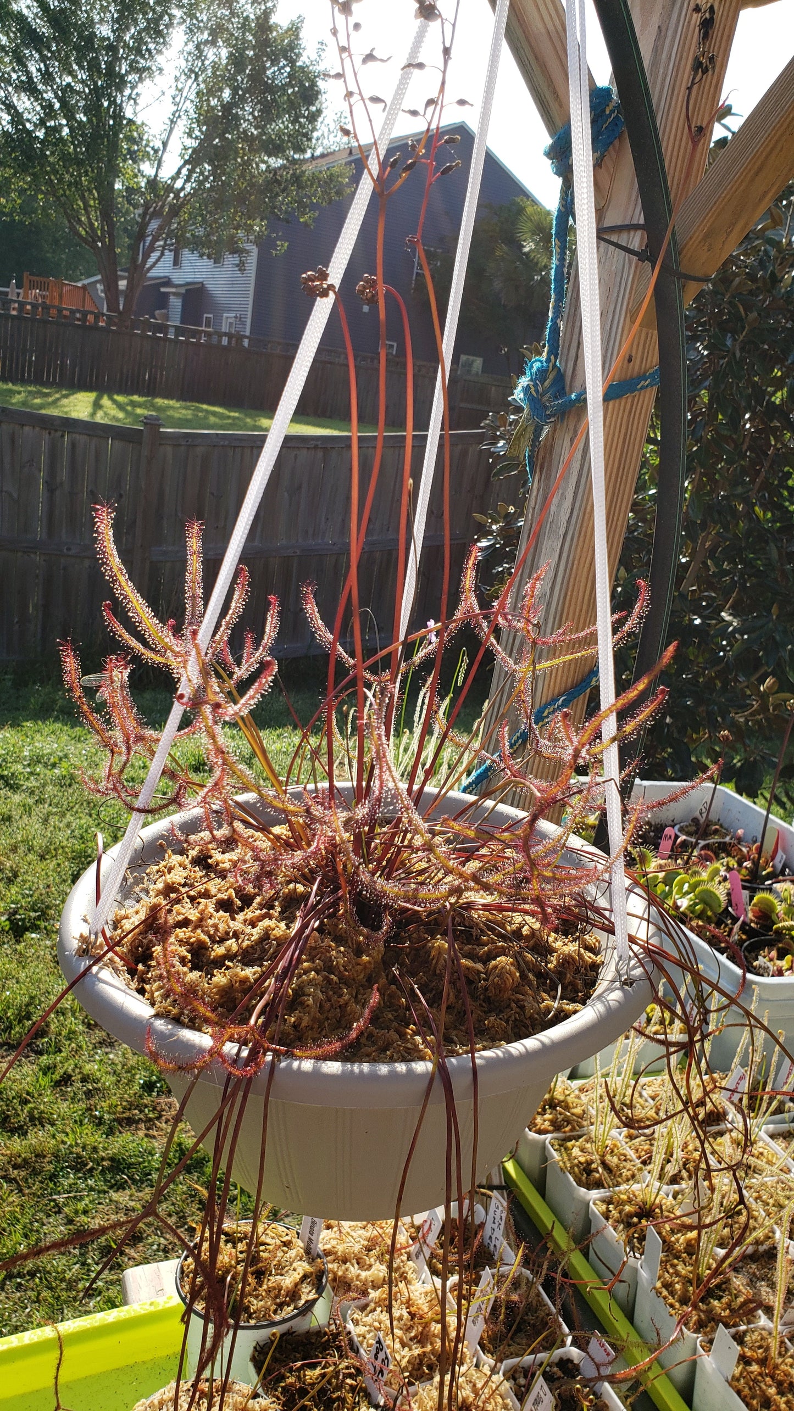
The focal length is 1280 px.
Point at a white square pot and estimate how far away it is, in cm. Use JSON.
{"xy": [570, 1195], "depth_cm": 98.2}
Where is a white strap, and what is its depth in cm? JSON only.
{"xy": [260, 472], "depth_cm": 59.2}
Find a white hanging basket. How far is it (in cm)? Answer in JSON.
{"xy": [359, 1099], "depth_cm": 52.3}
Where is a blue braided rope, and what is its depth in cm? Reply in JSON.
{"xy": [547, 370], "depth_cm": 89.5}
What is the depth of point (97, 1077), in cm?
130.2
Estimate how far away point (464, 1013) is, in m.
0.601
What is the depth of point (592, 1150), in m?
1.029
